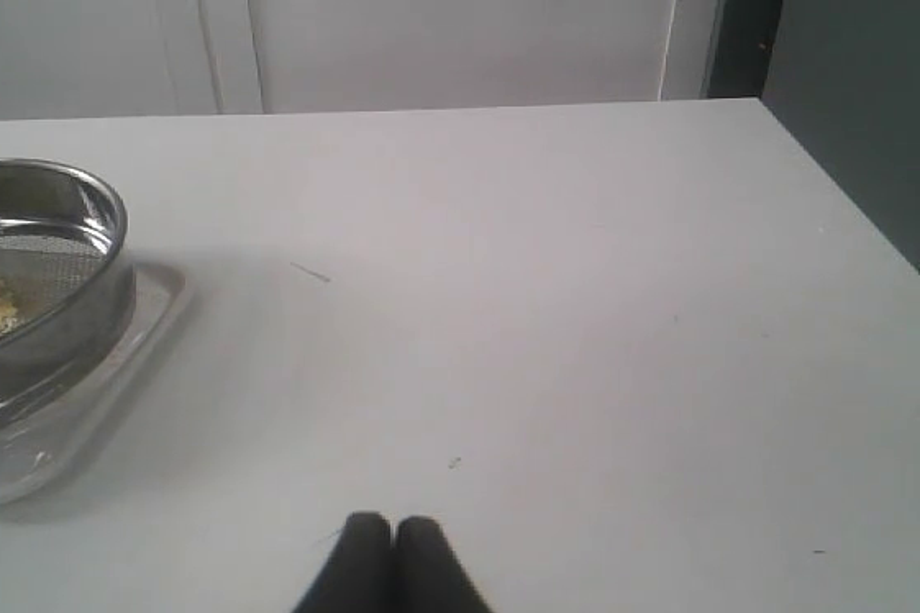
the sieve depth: 49.0 centimeters
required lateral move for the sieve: left
